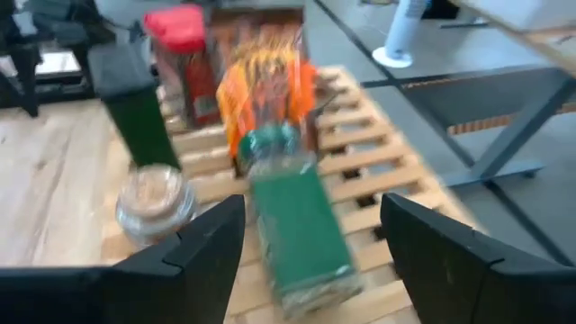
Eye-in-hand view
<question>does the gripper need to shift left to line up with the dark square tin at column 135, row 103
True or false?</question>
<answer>True</answer>
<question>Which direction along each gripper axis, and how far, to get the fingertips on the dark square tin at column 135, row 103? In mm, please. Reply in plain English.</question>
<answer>The hand-frame displacement from the fingertips to the dark square tin at column 135, row 103 is 96 mm to the left, 28 mm up and 73 mm forward.</answer>
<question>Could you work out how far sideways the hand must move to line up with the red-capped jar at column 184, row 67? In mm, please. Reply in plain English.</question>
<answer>The left-right offset of the red-capped jar at column 184, row 67 with respect to the end effector is 83 mm to the left.</answer>
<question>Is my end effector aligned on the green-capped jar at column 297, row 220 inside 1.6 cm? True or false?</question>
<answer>False</answer>
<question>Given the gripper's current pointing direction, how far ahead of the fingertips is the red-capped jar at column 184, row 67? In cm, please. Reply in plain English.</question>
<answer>The forward offset of the red-capped jar at column 184, row 67 from the gripper's fingertips along the tool axis is 12.7 cm.</answer>
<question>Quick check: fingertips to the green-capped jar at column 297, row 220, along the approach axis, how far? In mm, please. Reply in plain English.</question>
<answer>Measured along the approach axis, the fingertips are short of the green-capped jar at column 297, row 220 by 37 mm.</answer>
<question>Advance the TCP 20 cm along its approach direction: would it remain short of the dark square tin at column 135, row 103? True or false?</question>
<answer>False</answer>
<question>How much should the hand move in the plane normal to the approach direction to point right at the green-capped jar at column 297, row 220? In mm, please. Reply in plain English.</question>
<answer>The sideways and vertical offset from the gripper's axis to the green-capped jar at column 297, row 220 is 4 mm to the left and 27 mm down.</answer>
